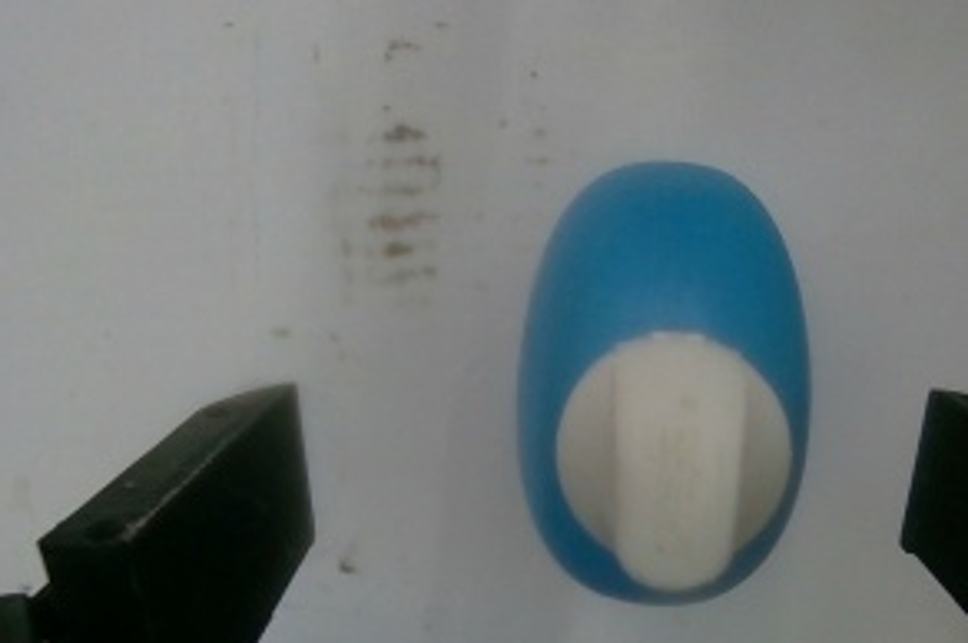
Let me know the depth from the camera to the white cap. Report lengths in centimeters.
about 9.4 cm
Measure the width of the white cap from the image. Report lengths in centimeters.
about 3.1 cm
